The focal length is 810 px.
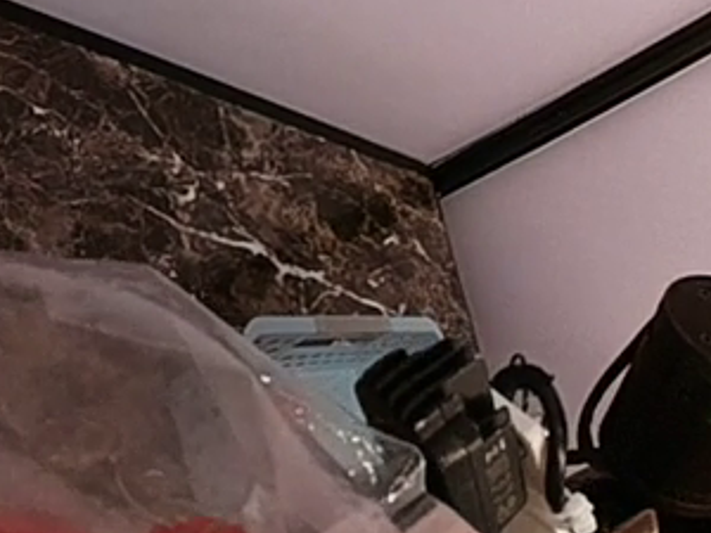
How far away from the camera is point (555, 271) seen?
2.864ft

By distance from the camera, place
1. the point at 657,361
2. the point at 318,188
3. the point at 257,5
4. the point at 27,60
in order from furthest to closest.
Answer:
the point at 318,188
the point at 257,5
the point at 27,60
the point at 657,361

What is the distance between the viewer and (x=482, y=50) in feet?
2.444

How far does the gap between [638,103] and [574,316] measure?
240mm

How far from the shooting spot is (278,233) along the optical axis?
644 mm

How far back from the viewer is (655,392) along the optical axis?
0.237 m

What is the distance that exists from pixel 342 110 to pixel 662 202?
0.347 meters

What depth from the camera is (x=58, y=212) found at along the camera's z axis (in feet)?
1.564

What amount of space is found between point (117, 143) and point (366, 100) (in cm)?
30.6

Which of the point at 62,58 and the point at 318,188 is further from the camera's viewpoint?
the point at 318,188

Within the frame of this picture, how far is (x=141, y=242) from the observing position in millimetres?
523

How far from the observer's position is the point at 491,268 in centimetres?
91.9

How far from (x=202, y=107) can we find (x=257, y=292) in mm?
155

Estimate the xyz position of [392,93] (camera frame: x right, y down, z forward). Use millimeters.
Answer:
(37, -167, 779)

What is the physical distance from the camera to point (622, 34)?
773 millimetres

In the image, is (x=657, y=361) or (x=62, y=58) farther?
(x=62, y=58)

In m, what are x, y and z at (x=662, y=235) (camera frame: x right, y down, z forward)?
(0.319, -0.027, 0.806)

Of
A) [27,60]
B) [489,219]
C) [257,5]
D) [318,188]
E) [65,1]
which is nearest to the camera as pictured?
[27,60]

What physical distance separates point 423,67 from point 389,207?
0.140 metres

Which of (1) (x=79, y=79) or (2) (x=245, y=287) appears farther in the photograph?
(2) (x=245, y=287)

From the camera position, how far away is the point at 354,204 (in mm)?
749

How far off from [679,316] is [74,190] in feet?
1.256

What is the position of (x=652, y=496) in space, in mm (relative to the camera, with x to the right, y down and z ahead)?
(96, 75, 245)
